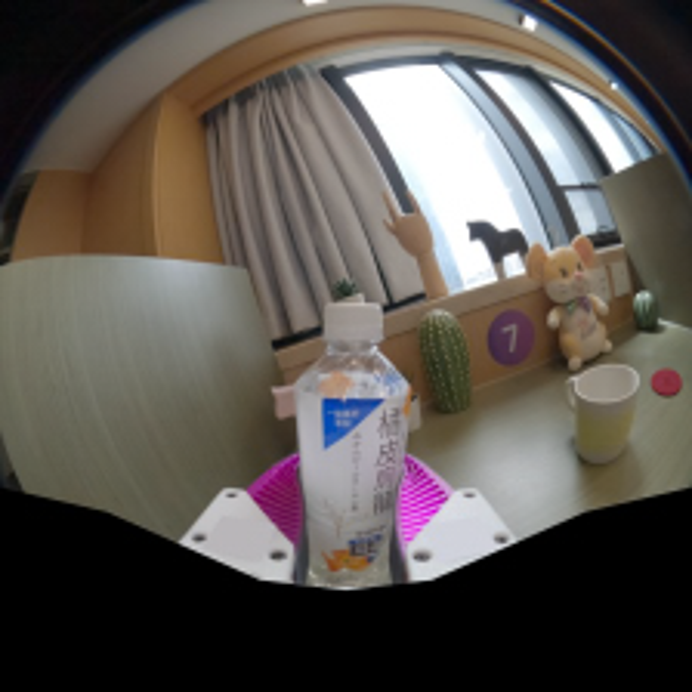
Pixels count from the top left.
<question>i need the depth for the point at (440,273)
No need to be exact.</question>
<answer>About 591 mm</answer>
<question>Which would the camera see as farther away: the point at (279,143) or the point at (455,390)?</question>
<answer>The point at (279,143)</answer>
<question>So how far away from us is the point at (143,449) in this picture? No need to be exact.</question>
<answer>About 207 mm</answer>
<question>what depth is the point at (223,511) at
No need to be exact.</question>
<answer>About 79 mm</answer>
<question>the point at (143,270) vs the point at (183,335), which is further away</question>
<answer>The point at (183,335)</answer>
